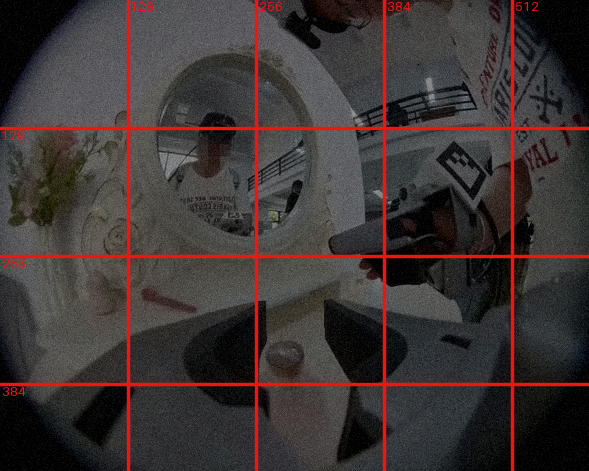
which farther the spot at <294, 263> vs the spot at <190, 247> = spot at <294, 263>
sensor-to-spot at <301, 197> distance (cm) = 45
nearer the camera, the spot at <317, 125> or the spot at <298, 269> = spot at <298, 269>
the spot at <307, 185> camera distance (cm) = 45
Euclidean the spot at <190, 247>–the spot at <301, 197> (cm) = 34
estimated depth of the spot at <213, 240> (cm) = 24
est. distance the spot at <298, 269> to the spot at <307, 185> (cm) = 27
